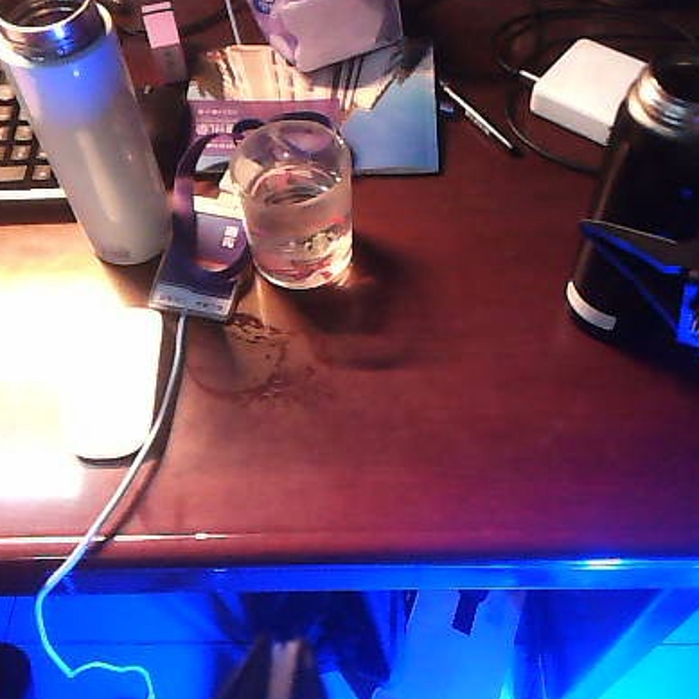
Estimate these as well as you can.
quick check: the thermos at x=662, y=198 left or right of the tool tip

Right

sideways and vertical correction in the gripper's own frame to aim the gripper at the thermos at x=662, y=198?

Right 165 mm; down 73 mm

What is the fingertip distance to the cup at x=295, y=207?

Approx. 428 mm

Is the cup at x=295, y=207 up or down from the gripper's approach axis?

Down

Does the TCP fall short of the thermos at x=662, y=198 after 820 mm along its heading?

No

